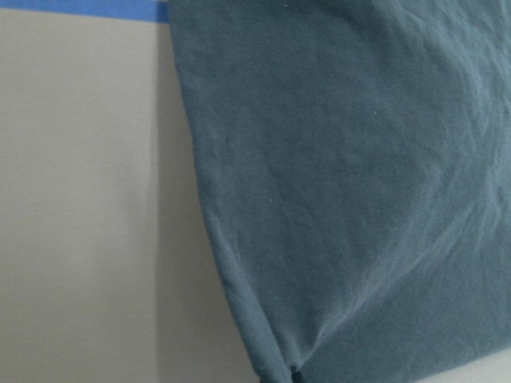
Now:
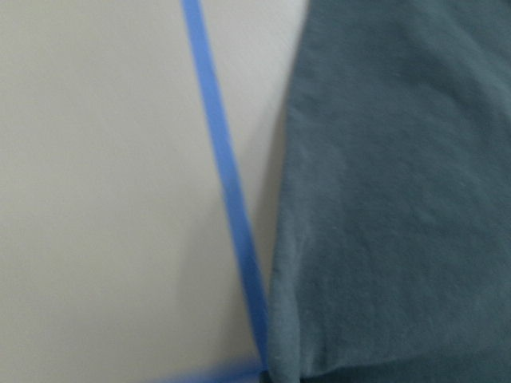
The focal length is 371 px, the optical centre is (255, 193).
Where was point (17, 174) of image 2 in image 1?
out of view
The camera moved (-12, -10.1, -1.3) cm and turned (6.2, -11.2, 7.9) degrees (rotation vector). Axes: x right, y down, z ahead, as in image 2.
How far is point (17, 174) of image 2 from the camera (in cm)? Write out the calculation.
In image 1: out of view, so can't triangulate
Depth by eye ≈ 17.1 cm
